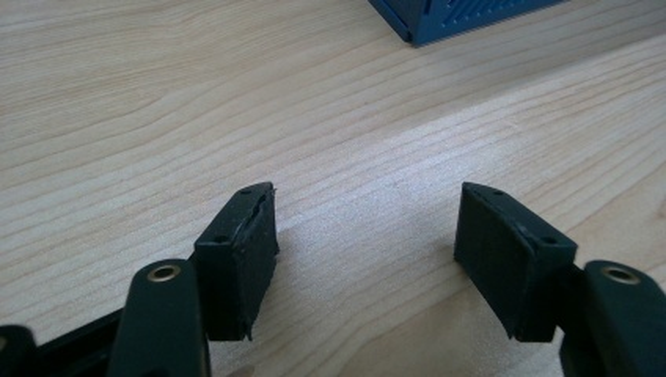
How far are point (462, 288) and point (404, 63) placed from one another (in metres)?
0.099

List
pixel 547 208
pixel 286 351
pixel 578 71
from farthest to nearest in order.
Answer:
pixel 578 71
pixel 547 208
pixel 286 351

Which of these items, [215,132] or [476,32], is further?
[476,32]

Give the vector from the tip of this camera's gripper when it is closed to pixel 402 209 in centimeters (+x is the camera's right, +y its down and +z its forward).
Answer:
(1.4, 0.0, 0.1)

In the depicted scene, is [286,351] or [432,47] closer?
[286,351]

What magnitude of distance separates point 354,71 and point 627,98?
11.4 centimetres

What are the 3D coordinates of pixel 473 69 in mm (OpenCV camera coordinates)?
(62, -52, 149)

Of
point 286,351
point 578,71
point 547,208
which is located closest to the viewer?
point 286,351

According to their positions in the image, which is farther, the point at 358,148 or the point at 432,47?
the point at 432,47

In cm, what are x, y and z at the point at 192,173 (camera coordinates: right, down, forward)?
(-5.0, -0.5, 12.2)

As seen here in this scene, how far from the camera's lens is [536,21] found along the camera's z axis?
166 millimetres

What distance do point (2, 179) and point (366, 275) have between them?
0.433ft

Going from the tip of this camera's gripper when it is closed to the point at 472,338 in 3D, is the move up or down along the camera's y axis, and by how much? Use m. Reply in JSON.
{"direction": "down", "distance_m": 0.034}

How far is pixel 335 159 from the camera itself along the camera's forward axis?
12.5cm

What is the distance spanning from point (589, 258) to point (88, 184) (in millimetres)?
169

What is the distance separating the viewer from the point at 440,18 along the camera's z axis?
5.81 inches

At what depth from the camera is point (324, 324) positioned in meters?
0.096

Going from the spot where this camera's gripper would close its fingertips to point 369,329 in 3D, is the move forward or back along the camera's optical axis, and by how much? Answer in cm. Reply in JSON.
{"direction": "back", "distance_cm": 1.8}

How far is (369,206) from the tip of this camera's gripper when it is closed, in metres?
0.004

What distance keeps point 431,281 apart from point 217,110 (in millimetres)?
102

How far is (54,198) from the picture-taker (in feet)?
0.382

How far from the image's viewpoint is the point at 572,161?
0.124 metres

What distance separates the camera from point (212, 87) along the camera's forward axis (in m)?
0.143

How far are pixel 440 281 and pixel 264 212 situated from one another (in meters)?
0.057

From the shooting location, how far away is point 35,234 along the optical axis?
0.110 meters

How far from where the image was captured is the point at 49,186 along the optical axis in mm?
119

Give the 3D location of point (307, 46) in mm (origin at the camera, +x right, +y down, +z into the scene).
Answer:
(-12, -65, 156)
